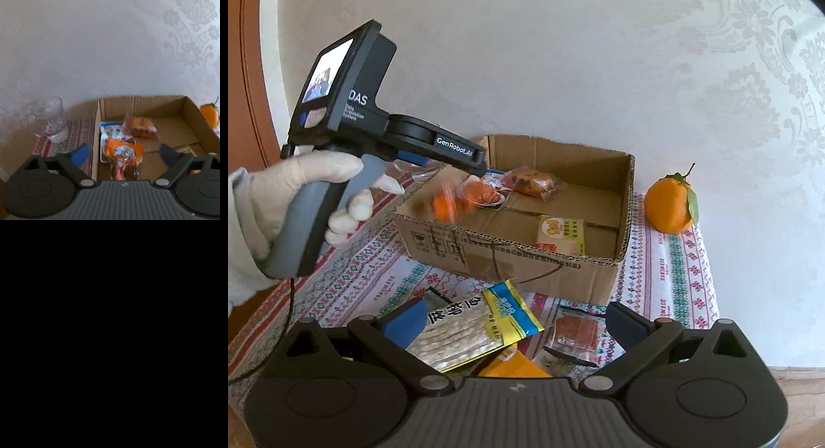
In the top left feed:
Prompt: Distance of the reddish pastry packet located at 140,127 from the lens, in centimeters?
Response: Looks like 28.5 centimeters.

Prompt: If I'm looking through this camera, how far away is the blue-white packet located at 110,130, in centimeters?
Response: About 29.2 centimeters from the camera.

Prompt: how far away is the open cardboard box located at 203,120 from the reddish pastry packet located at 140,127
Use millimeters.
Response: I get 157 millimeters.

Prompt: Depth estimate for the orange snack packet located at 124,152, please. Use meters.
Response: 0.226 meters, roughly.

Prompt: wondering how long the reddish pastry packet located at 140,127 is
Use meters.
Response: It comes to about 0.080 meters.

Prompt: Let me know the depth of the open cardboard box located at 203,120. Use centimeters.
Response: 25.9 centimeters.

